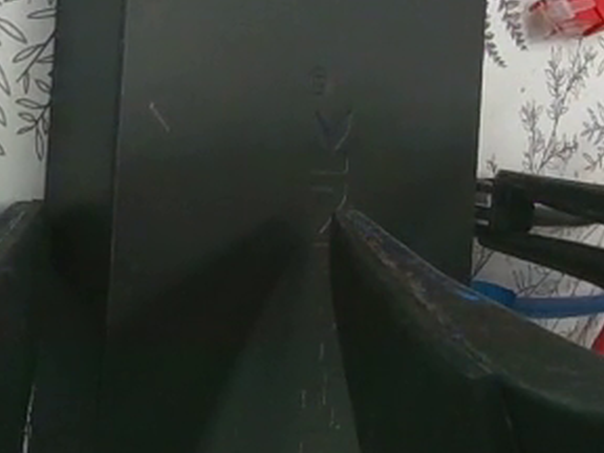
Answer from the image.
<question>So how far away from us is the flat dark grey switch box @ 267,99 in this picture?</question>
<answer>~15.1 centimetres</answer>
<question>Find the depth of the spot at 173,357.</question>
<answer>~14.4 centimetres</answer>
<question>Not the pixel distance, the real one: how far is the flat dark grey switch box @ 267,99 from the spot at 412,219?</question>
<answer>~5.1 centimetres</answer>
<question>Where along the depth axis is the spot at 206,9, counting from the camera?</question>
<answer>~13.9 centimetres</answer>
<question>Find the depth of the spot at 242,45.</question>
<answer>~14.5 centimetres</answer>
